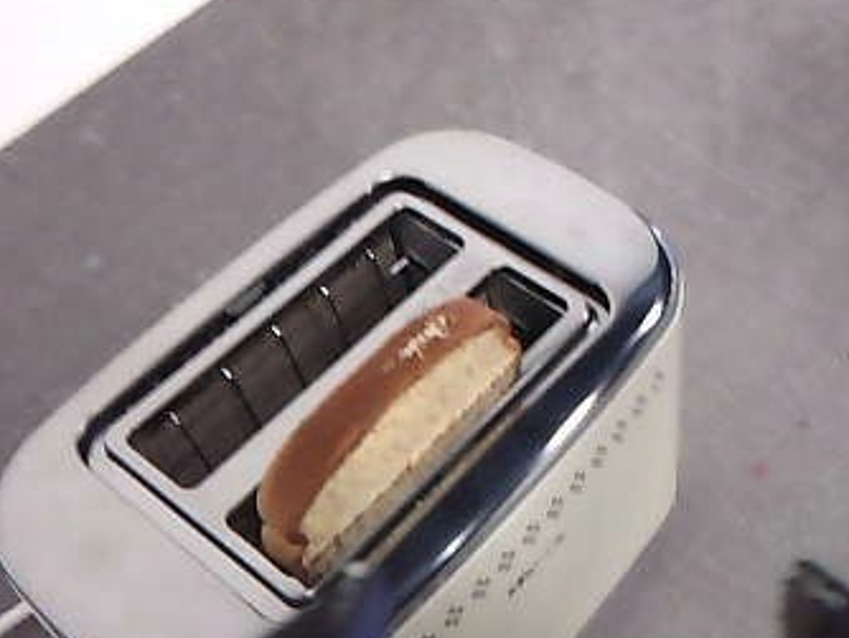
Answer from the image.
If the camera image were mistakenly flipped horizontally, would the bread at <418, 395> appear to the left or right of the gripper?
a) right
b) left
Answer: a)
Turn this picture upside down. Is the bread at <418, 395> then on the right or left of the toaster at <123, 514>?
a) left
b) right
Answer: a)
In pixel coordinates with the origin at the top-left and y increasing downward, which has the smaller y value: the toaster at <123, 514> or the bread at <418, 395>?
a) the toaster
b) the bread
Answer: b)
Which way must the camera pan, left or right, for the toaster at <123, 514> to arrive at the middle of the frame?
a) right
b) left
Answer: b)
